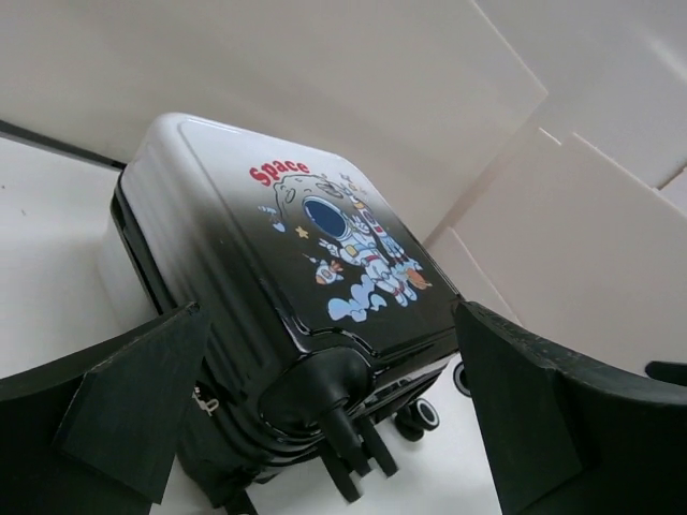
From where this photo was taken, how far away is pixel 356,303?
0.432 metres
For this image, determine the depth of pixel 632,340.
0.786 metres
What is the depth value of pixel 477,107?
0.915 metres
0.8 metres — is pixel 288,294 closer than that to the camera?
yes
Need depth of pixel 531,496 from the camera.
0.093 metres
Would you say pixel 444,214 or pixel 322,234 is farther from the camera?
pixel 444,214
